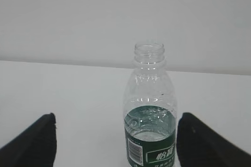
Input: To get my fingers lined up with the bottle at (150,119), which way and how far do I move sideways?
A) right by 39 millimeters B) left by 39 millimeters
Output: A) right by 39 millimeters
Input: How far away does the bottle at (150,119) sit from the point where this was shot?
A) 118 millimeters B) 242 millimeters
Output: B) 242 millimeters
